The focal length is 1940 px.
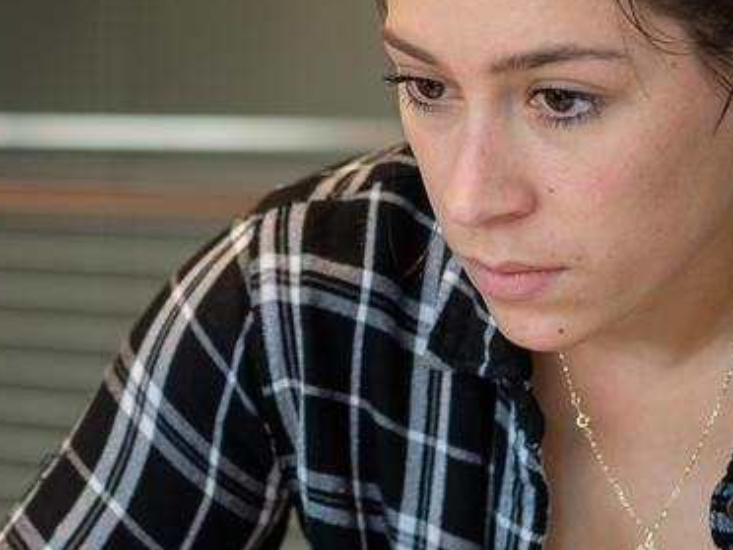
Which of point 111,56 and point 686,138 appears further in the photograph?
point 111,56

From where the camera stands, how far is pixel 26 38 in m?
3.57

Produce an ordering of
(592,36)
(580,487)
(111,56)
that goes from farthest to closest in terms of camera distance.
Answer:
(111,56) → (580,487) → (592,36)

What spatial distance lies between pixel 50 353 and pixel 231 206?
1.00m

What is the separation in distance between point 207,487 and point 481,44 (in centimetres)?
36

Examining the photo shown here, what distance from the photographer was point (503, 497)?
1.15 meters

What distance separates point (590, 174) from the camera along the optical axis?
3.12 feet

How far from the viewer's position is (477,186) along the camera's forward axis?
3.09 ft

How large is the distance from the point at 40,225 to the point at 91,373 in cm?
31

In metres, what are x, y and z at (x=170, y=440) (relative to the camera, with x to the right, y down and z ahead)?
(-0.12, 0.10, 1.15)

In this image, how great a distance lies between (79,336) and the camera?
12.6 ft

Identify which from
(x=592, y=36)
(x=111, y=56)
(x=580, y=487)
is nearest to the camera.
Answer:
(x=592, y=36)

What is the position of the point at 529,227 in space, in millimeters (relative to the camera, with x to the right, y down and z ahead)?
(80, -23, 965)

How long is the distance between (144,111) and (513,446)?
7.47 ft

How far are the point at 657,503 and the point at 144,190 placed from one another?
92.5 inches

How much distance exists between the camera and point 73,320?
150 inches

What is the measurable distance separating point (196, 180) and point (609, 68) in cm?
246

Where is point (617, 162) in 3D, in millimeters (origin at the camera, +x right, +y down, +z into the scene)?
(122, -55, 955)

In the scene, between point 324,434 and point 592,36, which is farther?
point 324,434

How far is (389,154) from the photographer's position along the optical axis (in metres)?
1.27

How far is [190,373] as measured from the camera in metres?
1.17

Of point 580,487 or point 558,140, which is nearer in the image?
point 558,140

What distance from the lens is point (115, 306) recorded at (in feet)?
12.1
